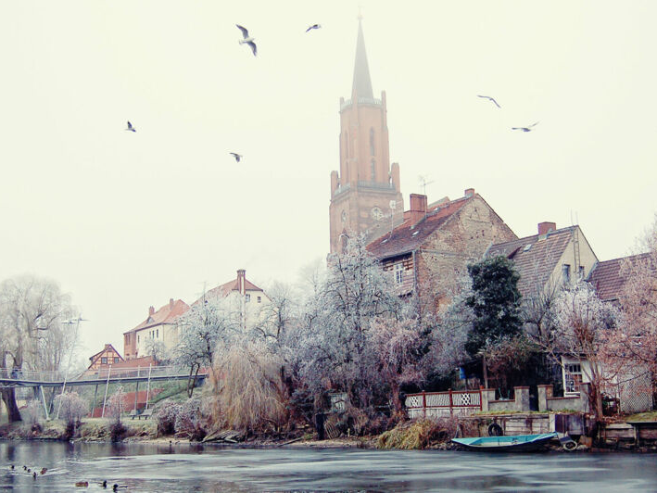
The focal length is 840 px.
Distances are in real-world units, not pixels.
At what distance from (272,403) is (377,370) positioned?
6.35 metres

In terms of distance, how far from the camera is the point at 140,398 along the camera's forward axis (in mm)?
79380

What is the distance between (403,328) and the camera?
43.1 meters

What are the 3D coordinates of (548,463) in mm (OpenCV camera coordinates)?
(7214, 7138, 27441)

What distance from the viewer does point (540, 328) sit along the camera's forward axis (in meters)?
41.5

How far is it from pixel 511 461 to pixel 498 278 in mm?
14256

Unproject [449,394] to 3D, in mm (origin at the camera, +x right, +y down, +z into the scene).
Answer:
(5798, 7058, 39941)

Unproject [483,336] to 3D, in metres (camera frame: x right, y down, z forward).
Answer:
(7.71, 4.50, 41.64)

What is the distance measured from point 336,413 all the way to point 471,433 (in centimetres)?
983

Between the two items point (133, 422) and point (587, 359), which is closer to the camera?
point (587, 359)

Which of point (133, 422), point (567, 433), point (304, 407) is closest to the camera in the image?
point (567, 433)

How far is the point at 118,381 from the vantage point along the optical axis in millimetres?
71819

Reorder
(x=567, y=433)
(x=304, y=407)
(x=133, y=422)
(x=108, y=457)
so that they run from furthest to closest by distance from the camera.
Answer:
(x=133, y=422), (x=304, y=407), (x=108, y=457), (x=567, y=433)

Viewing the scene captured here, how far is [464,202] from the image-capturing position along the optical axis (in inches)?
2248

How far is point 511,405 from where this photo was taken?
37134 millimetres

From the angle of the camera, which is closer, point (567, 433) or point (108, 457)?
point (567, 433)

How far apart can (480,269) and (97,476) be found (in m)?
22.2

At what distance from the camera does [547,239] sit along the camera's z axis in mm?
50550

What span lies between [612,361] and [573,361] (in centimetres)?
577

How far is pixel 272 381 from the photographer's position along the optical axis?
46.8m

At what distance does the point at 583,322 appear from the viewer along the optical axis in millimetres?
37662

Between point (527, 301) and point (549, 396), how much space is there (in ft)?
32.0

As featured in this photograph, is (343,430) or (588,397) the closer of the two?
(588,397)
